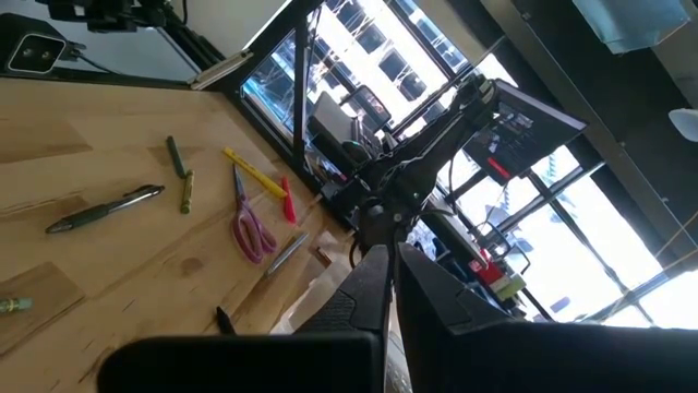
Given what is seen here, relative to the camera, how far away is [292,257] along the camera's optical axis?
535mm

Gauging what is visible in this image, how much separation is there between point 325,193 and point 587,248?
3429 mm

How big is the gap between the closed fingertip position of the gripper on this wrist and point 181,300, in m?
0.28

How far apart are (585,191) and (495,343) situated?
3783mm

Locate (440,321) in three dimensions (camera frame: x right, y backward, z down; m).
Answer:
(0.015, -0.060, 0.021)

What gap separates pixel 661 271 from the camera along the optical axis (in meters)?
3.17

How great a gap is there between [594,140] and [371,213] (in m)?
3.19

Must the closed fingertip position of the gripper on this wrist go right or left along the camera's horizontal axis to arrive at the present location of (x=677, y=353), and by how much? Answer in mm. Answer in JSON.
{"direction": "right", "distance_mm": 21}

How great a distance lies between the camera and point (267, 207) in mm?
572

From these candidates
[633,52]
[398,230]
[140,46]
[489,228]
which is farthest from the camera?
[489,228]

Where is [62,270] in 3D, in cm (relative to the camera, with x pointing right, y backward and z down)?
(-21.7, -25.9, 5.4)

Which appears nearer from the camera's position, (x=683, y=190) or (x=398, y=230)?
(x=398, y=230)

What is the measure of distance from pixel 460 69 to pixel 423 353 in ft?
10.88

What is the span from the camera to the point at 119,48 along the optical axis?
529mm

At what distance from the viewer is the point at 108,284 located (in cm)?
27.9

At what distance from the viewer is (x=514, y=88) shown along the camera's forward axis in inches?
48.96

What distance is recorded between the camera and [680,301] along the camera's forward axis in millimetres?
3157

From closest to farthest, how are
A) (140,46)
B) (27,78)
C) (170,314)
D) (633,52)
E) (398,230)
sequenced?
(170,314) → (27,78) → (398,230) → (140,46) → (633,52)

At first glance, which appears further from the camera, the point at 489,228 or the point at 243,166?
the point at 489,228

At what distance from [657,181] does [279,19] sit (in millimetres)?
3511

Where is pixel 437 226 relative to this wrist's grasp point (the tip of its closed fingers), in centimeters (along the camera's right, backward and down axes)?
(26.8, -107.1, 7.9)

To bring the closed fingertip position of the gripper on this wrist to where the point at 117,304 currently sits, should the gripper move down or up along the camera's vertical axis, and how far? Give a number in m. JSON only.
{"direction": "down", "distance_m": 0.065}

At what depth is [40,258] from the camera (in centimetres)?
25.2

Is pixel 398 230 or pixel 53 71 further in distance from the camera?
pixel 398 230

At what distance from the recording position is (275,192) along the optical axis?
624 mm

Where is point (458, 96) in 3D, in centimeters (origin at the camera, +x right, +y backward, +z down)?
(18.8, -63.7, -18.2)

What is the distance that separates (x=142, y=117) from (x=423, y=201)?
0.43m
